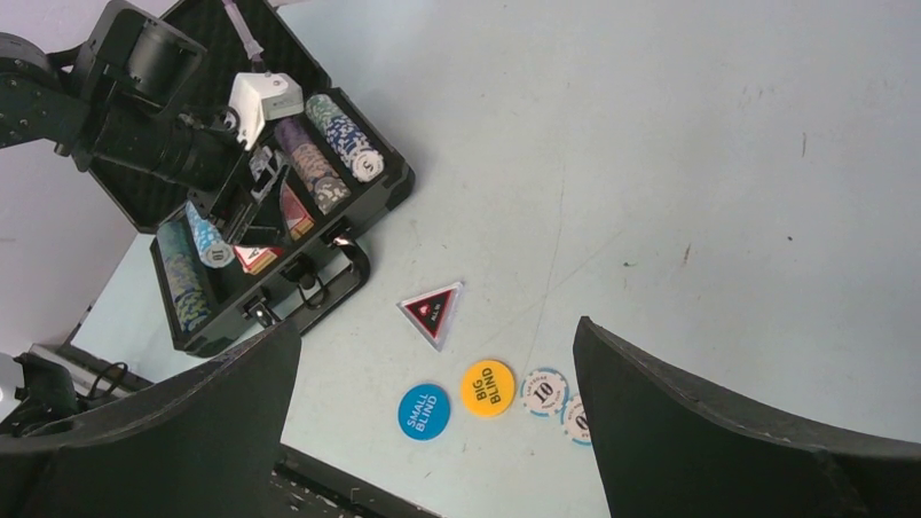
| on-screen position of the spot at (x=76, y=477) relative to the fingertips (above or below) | below |
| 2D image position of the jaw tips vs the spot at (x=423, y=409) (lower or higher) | higher |
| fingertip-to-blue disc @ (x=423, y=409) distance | 31.9cm |
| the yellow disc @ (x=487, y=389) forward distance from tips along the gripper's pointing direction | 11.4cm |
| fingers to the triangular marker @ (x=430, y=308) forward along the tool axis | 20.6cm |
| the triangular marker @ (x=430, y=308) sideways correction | left 0.7cm |
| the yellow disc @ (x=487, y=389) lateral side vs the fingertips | right |
